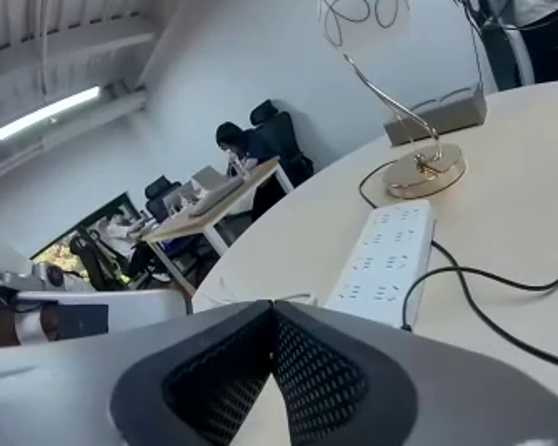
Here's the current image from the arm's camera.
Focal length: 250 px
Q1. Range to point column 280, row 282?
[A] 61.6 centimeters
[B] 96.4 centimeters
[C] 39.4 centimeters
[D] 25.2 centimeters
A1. [C] 39.4 centimeters

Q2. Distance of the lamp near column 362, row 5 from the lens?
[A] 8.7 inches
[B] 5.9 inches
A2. [A] 8.7 inches

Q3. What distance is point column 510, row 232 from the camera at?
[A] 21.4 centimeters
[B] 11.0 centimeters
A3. [A] 21.4 centimeters

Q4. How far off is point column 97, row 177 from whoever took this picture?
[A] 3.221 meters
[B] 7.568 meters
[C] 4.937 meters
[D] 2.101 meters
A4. [A] 3.221 meters

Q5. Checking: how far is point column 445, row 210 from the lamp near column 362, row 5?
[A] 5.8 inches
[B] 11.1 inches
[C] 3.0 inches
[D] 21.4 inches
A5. [B] 11.1 inches

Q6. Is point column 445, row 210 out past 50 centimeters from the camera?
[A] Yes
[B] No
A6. [B] No

